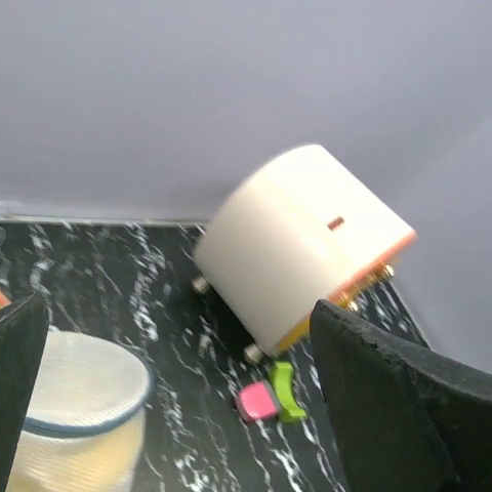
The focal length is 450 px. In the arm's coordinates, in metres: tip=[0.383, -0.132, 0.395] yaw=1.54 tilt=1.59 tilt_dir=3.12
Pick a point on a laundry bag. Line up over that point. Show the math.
Laundry bag: at (82, 435)
Spot straight below the gripper: below the image
Gap right in the image ≈ 0.020 m
Gap up in the image ≈ 0.033 m
Image right, in the arm's axes = (cos(yaw), sin(yaw)) = (cos(1.54), sin(1.54)) = (0.031, 1.000)
Image up, in the arm's axes = (-sin(yaw), cos(yaw)) = (-1.000, 0.031)
Move = gap right · image right + gap up · image up = 0.020 · (0.031, 1.000) + 0.033 · (-1.000, 0.031) = (-0.032, 0.021) m
Target = tip + move = (0.383, -0.132) + (-0.032, 0.021) = (0.351, -0.111) m
Distance to move = √((-0.032)² + 0.021²) = 0.038 m
Lined up before the move (within 0.02 m)? 0.038 ≥ 0.02, so no
